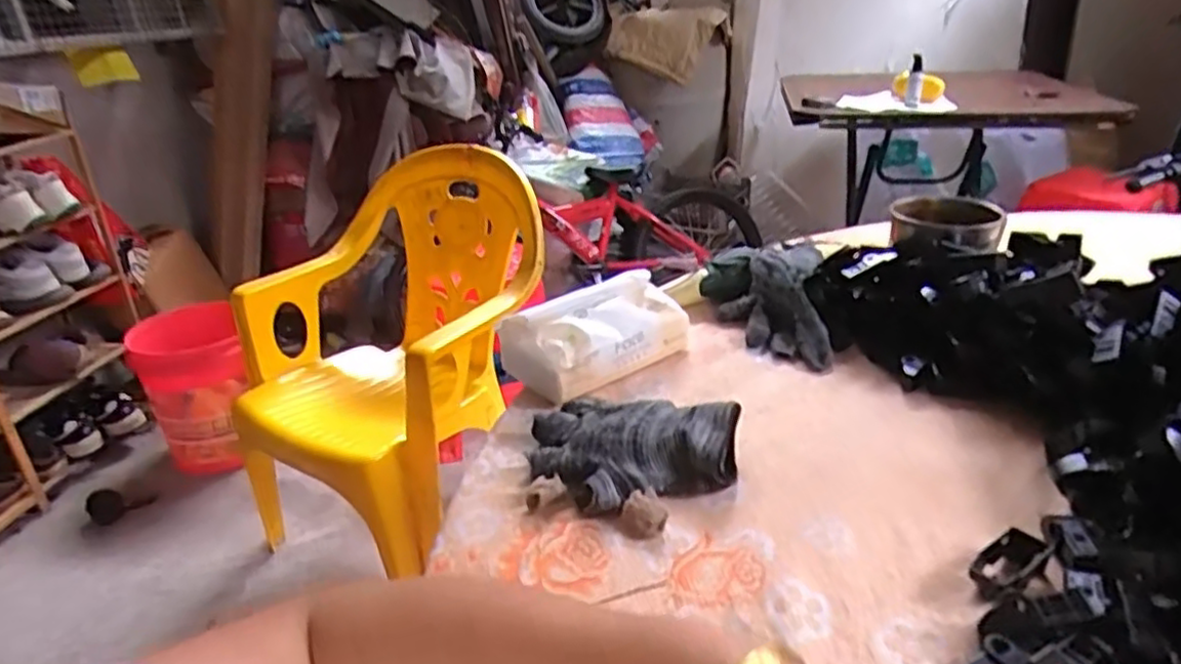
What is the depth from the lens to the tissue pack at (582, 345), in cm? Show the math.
Opposite edges: (506, 371), (679, 304)
Physical size parallel to the image plane ~ 15.8 cm
Apparent size = sqrt((679 - 506)**2 + (371 - 304)**2) = 186 px
Focal length ~ 700 px
Distance from the camera = focal length * physical size / apparent size = 700 * 15.8 / 186 = 59.5 cm
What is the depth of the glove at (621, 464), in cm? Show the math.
Opposite edges: (527, 456), (735, 460)
Physical size parallel to the image plane ~ 13.7 cm
Apparent size = sqrt((735 - 527)**2 + (460 - 456)**2) = 208 px
Distance from the camera = focal length * physical size / apparent size = 700 * 13.7 / 208 = 46.1 cm
